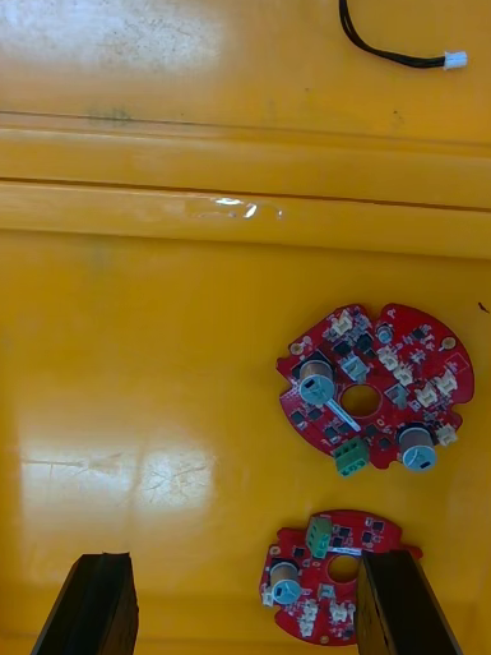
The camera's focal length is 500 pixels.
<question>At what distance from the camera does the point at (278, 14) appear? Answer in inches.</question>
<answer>7.7 inches.</answer>
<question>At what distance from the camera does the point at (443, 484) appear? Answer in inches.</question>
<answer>10.8 inches.</answer>
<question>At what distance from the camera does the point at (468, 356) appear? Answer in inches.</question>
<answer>9.1 inches.</answer>
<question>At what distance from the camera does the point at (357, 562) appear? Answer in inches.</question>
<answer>11.3 inches.</answer>
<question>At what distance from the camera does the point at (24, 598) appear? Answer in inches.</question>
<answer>12.2 inches.</answer>
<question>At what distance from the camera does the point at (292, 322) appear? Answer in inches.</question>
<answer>9.4 inches.</answer>
